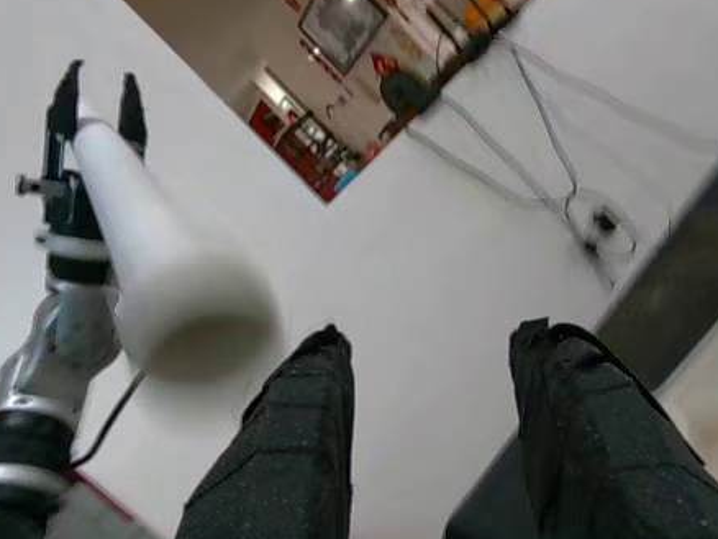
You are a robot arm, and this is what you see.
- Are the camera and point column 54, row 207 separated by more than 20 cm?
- Yes.
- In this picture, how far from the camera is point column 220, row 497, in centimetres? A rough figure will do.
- It's 6 cm away.
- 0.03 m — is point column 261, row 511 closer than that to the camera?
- No.
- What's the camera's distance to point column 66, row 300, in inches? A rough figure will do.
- Close to 17 in.
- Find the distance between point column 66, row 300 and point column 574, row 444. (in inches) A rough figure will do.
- The distance is about 17 in.
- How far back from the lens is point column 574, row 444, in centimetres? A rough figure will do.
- The depth is 7 cm.
